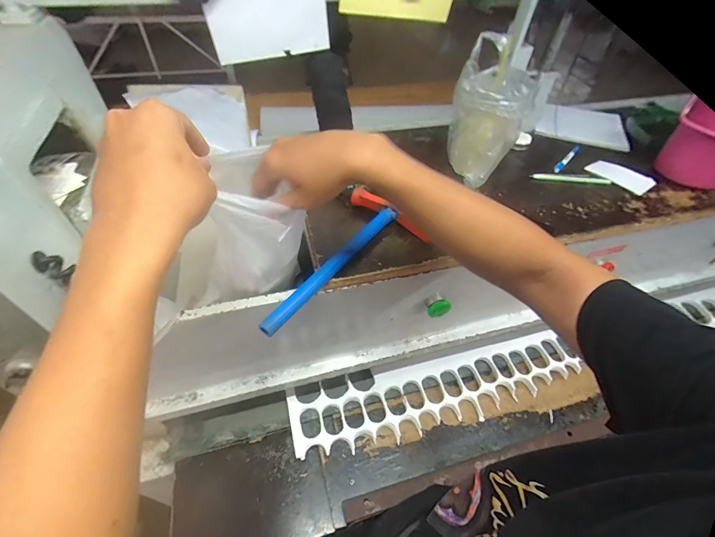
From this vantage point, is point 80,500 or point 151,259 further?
point 151,259

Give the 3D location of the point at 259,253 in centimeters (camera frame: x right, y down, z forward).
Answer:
(-11.0, -1.6, 38.3)

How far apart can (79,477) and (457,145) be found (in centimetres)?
62.8

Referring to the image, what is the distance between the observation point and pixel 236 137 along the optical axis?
0.69 meters

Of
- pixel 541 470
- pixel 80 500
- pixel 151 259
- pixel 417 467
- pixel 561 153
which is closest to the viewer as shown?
pixel 80 500

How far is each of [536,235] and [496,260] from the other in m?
0.05

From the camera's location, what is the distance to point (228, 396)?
56.2 cm

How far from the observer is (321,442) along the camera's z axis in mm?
602

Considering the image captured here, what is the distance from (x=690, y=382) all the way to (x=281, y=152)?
38.7cm

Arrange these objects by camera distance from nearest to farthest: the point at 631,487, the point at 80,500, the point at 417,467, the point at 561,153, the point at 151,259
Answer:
1. the point at 80,500
2. the point at 151,259
3. the point at 631,487
4. the point at 417,467
5. the point at 561,153

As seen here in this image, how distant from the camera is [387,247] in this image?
0.50 metres

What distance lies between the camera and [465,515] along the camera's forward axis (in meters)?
0.39

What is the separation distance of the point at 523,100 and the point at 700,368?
419mm

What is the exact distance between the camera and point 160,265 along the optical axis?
20.6 centimetres

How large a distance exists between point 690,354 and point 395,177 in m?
0.27

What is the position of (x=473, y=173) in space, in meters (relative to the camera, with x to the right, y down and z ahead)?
(0.202, -0.165, 0.593)

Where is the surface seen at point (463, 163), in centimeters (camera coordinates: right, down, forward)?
(18.6, -18.5, 59.8)

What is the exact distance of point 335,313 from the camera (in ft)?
2.35

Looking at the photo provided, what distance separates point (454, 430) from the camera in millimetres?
633

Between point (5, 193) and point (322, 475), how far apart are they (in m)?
0.58

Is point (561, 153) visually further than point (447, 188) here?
Yes

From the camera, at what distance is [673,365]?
26.1cm

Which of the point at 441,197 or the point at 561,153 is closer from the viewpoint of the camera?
the point at 441,197
